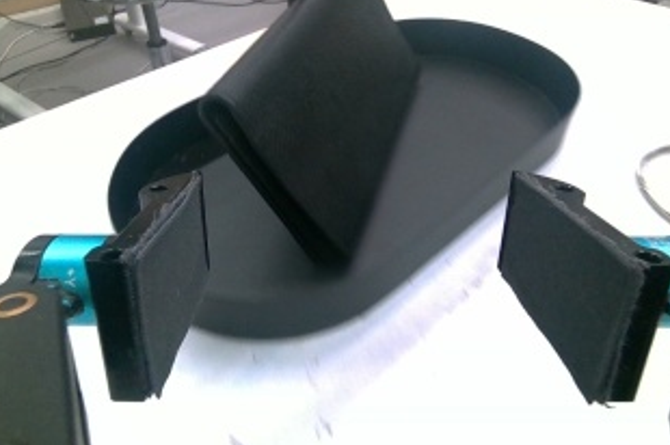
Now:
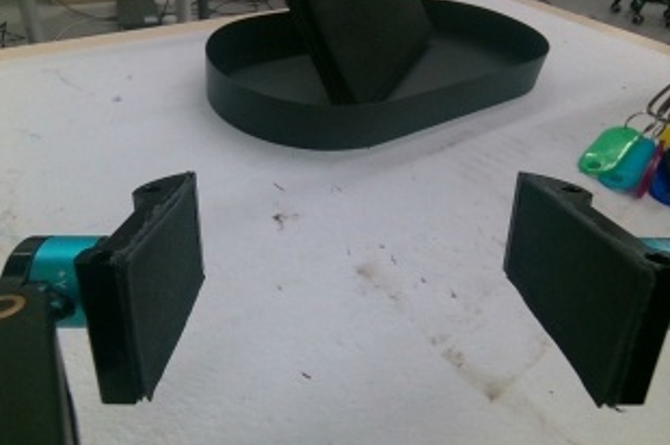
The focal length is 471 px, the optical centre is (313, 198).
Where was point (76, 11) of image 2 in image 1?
[20, 22]
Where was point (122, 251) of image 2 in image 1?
on the gripper
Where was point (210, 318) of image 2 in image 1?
out of view
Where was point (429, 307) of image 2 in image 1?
out of view
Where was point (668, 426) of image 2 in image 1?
out of view
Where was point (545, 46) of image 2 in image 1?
[575, 88]
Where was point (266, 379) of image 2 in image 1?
out of view
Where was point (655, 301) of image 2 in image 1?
on the gripper
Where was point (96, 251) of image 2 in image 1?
on the gripper
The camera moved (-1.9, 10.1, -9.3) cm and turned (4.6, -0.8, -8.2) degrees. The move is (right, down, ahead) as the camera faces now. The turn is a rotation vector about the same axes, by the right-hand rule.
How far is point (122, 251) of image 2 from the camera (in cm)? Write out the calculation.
Match in image 1: it moves with the camera, so can't triangulate
Estimated depth ≈ 7.3 cm
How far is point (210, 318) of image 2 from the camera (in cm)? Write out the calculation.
Match in image 1: out of view, so can't triangulate
Estimated depth ≈ 18.3 cm
